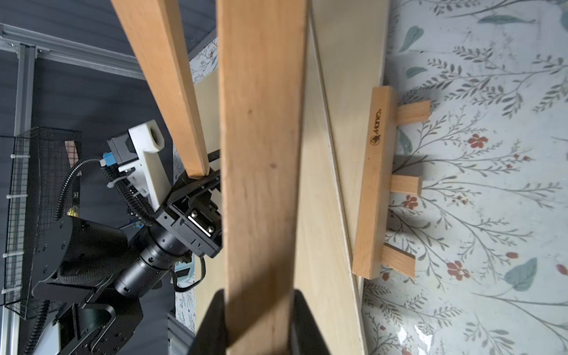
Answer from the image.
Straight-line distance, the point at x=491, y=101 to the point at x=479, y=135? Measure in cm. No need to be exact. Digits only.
3
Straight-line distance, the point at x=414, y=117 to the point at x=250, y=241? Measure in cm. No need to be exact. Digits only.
29
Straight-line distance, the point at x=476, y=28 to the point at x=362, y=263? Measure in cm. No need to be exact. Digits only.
25
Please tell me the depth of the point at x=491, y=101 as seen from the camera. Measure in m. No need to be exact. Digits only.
0.28
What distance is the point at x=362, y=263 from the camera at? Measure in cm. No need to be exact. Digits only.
30
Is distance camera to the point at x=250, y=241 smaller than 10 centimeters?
yes
